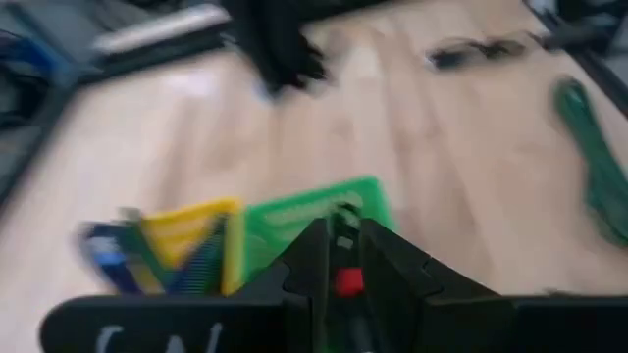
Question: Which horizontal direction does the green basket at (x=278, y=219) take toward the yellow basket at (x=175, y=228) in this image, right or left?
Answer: left

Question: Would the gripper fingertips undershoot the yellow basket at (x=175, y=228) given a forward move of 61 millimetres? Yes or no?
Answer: yes

